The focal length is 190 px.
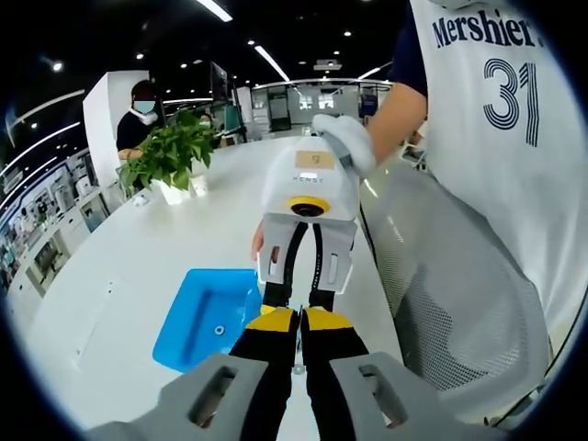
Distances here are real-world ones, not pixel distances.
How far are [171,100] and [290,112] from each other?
357.2cm

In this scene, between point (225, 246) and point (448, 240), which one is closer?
point (448, 240)

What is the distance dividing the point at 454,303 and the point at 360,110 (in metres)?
6.23

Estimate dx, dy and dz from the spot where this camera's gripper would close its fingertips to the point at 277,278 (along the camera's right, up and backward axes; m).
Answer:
(-0.021, 0.008, -0.050)

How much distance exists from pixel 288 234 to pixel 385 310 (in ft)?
0.62

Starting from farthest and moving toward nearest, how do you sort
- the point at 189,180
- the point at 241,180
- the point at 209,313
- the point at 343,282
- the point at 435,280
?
the point at 241,180 > the point at 189,180 > the point at 209,313 > the point at 435,280 > the point at 343,282

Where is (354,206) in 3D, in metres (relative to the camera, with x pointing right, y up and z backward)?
(0.041, 0.011, -0.137)

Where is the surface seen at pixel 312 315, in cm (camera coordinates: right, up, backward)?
(0.9, -5.3, -10.1)

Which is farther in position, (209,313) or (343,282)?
(209,313)

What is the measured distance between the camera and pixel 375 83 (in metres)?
4.51

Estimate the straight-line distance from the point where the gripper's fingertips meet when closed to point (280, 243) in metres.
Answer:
0.07

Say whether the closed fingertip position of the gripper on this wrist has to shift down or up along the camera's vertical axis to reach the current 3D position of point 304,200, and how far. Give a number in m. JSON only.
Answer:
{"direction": "up", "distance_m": 0.072}

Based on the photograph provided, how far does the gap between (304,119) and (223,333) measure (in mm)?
6023

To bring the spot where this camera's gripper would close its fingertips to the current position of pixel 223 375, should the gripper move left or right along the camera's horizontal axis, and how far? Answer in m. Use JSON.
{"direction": "left", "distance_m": 0.028}

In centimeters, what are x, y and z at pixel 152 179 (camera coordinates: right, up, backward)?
(-54.8, 15.9, -56.9)

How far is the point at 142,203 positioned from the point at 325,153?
3.160 feet

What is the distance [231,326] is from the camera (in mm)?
239

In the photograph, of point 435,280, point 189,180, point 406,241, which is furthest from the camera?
point 189,180

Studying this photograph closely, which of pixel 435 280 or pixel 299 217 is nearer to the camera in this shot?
pixel 299 217

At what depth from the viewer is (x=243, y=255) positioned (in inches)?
14.73

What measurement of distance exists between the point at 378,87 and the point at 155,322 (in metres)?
6.72

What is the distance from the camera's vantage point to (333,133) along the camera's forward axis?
0.13 m

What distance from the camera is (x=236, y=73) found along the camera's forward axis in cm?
388.7

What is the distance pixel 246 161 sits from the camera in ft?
3.37

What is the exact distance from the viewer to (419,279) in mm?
252

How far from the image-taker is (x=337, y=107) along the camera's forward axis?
5073mm

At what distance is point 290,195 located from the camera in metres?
0.12
